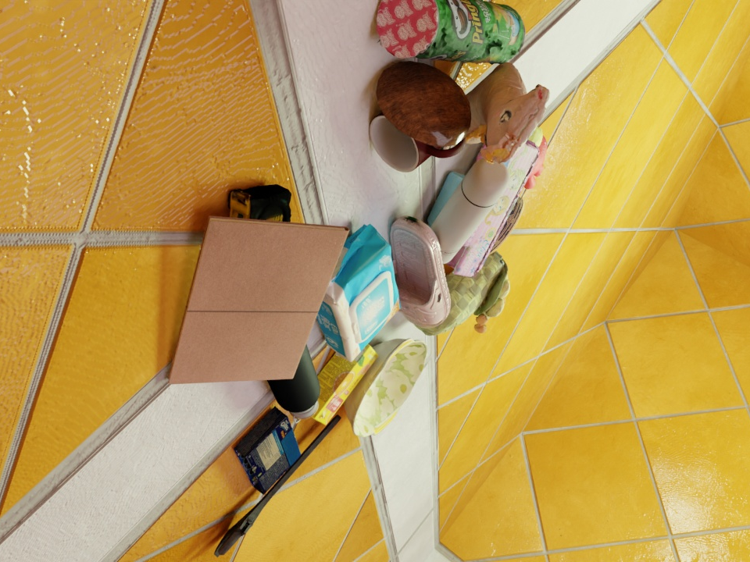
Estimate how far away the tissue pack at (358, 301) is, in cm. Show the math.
Edge pixels: (384, 238), (339, 354)
Actual size across the line of sight ≈ 16.6 cm
Size in pixels = √((384 - 339)² + (354 - 238)²) = 124 px
Focal length ≈ 720 px
Distance = focal length · actual size / size in pixels = 720 · 16.6 / 124 = 96.4 cm
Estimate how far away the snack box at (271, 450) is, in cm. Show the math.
Edge pixels: (292, 424), (244, 471)
Actual size across the line of sight ≈ 9.6 cm
Size in pixels = √((292 - 244)² + (471 - 424)²) = 67 px
Distance = focal length · actual size / size in pixels = 720 · 9.6 / 67 = 103.2 cm
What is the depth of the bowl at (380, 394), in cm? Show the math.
Edge pixels: (411, 339), (359, 437)
Actual size across the line of sight ≈ 18.4 cm
Size in pixels = √((411 - 359)² + (437 - 339)²) = 111 px
Distance = focal length · actual size / size in pixels = 720 · 18.4 / 111 = 119.4 cm
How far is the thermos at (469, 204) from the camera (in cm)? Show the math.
Edge pixels: (507, 168), (441, 258)
Actual size across the line of sight ≈ 14.8 cm
Size in pixels = √((507 - 441)² + (258 - 168)²) = 112 px
Distance = focal length · actual size / size in pixels = 720 · 14.8 / 112 = 95.1 cm
